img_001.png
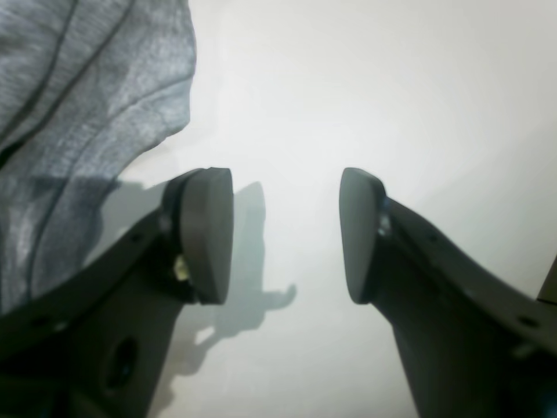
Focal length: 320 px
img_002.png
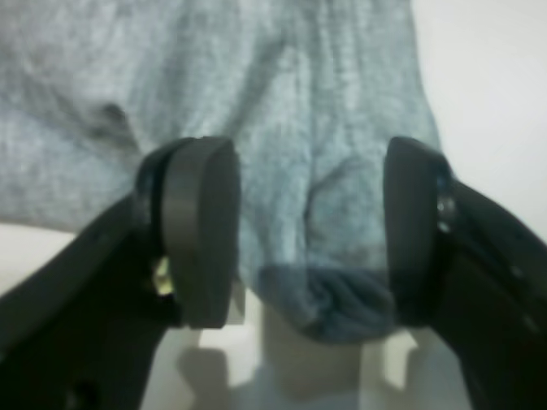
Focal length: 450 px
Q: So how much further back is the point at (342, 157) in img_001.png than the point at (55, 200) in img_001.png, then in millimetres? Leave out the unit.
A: 52
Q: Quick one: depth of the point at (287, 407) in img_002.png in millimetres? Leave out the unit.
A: 135
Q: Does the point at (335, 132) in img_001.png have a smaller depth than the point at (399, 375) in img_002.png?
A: nope
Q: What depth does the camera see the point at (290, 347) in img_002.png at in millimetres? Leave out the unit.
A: 134
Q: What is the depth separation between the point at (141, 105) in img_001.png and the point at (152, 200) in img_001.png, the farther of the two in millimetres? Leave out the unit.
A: 21
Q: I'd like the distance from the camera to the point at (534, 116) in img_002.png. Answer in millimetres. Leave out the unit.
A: 124
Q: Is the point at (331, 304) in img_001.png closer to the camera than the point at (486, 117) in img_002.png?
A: nope
